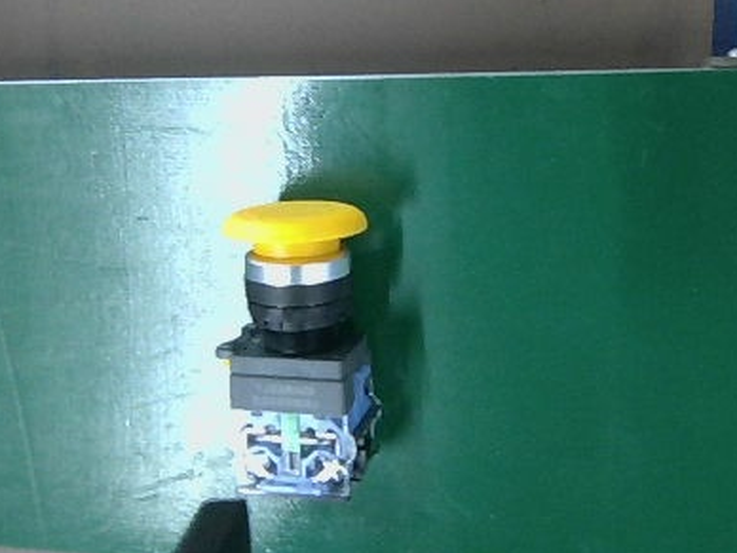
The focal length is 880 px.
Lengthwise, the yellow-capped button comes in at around thirty-eight millimetres.
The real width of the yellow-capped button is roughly eighteen millimetres.
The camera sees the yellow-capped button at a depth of two hundred forty-one millimetres.
